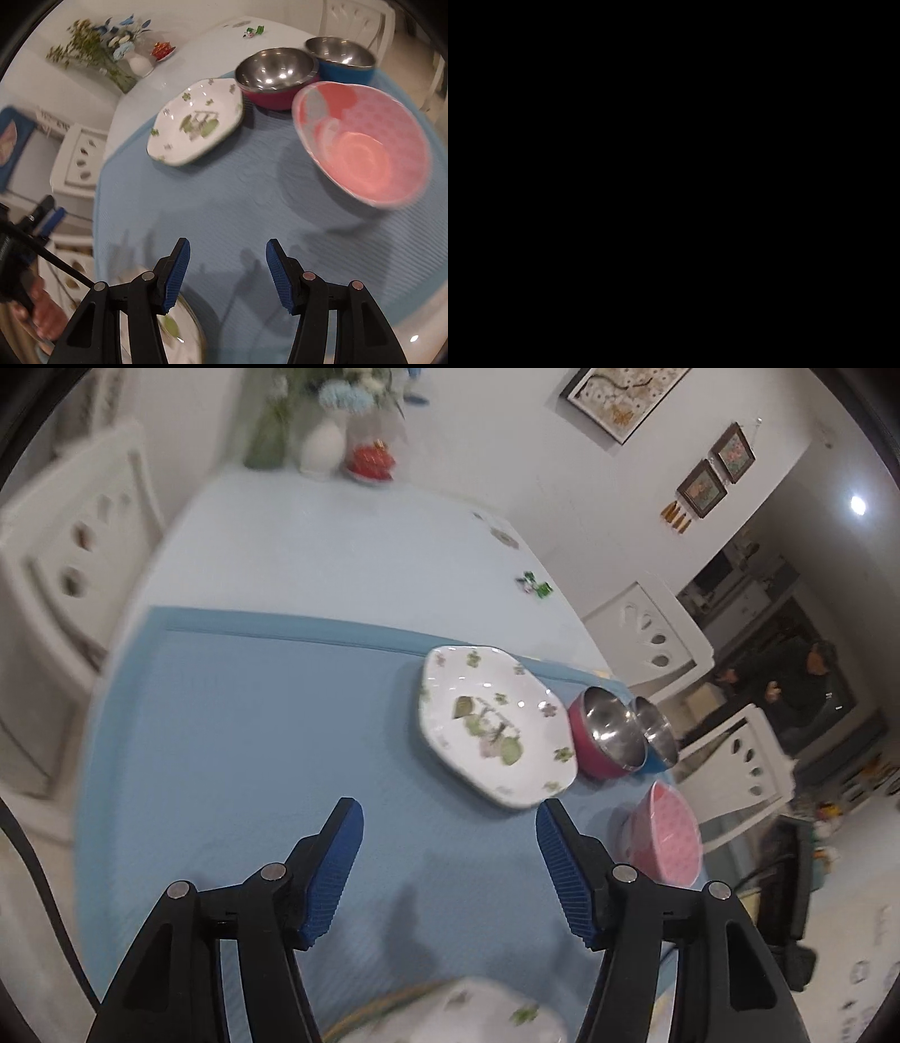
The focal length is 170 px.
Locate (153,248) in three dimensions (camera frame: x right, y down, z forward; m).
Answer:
(-0.116, 0.080, 0.251)

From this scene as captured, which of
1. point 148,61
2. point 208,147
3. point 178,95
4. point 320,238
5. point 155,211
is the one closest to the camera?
point 320,238

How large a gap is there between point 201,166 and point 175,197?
2.53 inches

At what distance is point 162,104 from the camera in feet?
1.289

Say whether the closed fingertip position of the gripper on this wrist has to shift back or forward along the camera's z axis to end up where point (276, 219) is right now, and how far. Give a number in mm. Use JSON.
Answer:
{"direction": "forward", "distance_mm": 58}

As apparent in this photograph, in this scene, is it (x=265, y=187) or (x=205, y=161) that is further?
(x=205, y=161)

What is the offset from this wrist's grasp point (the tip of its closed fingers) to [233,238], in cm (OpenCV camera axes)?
(0.8, 1.1, 7.3)

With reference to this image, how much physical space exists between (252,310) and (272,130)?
0.760 feet

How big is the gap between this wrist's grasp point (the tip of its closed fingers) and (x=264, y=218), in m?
0.078

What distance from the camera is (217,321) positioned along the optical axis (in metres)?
0.177

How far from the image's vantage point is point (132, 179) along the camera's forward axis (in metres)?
0.325

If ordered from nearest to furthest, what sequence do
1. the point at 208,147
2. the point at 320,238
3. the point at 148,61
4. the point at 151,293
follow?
the point at 151,293, the point at 320,238, the point at 208,147, the point at 148,61

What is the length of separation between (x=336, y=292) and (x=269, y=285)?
0.116 metres

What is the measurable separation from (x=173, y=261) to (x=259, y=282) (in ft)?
0.405

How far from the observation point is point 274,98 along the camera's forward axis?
7.18 inches

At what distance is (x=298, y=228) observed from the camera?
0.570 ft

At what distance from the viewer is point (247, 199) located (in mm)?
208

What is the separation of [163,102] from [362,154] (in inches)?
18.22

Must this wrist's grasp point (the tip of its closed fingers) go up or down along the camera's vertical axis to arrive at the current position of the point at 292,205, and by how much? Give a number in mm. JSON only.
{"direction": "up", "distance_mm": 29}

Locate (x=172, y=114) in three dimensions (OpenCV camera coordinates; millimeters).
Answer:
(-107, -171, 306)

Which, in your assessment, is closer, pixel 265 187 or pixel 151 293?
pixel 151 293

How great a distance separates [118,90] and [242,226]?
0.959 metres

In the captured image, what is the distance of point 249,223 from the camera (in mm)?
199

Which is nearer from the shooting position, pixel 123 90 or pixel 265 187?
pixel 265 187

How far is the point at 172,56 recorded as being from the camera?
55.7 centimetres

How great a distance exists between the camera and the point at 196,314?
0.190 m

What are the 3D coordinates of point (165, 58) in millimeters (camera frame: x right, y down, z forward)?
(-285, -665, 580)
